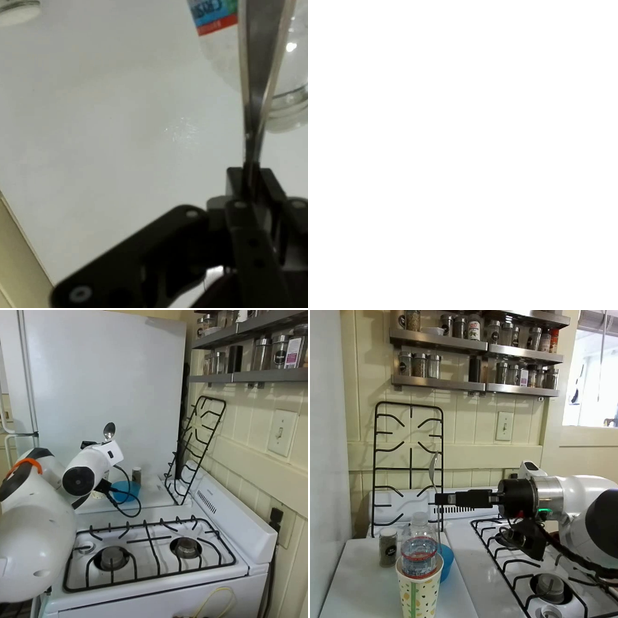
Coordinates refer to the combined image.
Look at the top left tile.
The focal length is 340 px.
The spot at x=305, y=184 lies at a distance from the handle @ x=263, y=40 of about 11.5 inches.
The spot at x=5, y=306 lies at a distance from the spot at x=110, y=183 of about 10.3 inches.
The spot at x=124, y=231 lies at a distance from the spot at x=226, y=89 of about 9.9 inches.
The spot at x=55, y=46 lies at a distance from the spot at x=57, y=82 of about 1.7 inches.
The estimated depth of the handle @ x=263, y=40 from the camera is 4.9 inches.
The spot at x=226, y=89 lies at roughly 14.1 inches from the camera.
